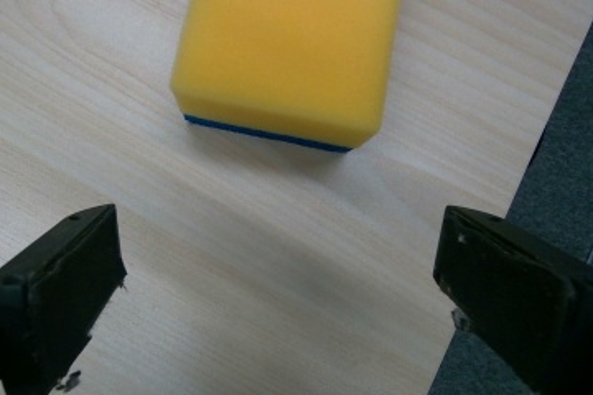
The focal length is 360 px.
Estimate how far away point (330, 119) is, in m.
0.114
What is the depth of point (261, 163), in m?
0.145
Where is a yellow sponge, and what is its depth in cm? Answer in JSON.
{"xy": [279, 74], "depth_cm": 11.5}
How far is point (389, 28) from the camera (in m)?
0.120
